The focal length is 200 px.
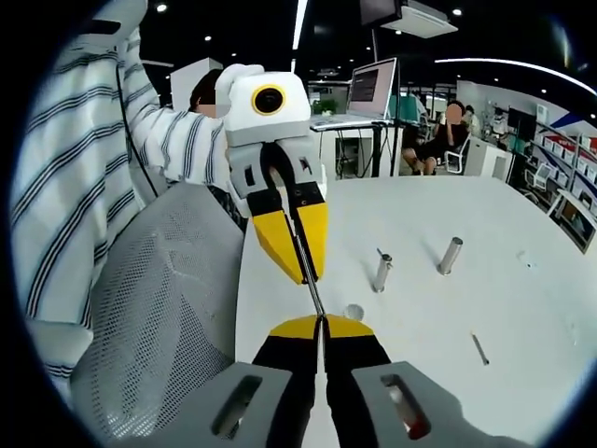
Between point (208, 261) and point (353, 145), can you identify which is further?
point (353, 145)

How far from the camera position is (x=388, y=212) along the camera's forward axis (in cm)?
42.2

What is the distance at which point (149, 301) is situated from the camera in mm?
155

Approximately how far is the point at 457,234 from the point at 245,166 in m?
0.420

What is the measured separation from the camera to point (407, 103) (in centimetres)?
139.5

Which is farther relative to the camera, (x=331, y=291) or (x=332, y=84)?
(x=332, y=84)

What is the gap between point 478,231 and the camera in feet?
1.119

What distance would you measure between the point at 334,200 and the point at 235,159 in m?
0.350

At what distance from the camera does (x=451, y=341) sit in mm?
172

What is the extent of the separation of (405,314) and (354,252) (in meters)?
0.137

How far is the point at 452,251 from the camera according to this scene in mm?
239

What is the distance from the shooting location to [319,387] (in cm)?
15.5

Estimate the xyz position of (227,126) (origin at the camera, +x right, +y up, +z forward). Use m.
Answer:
(-0.070, 0.084, 0.138)

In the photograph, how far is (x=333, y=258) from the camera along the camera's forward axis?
31.7 centimetres

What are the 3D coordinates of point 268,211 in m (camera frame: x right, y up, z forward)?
(-0.028, 0.011, 0.124)

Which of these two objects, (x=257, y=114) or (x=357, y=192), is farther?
(x=357, y=192)

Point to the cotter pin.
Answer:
[314, 297]

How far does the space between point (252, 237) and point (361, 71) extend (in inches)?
32.01
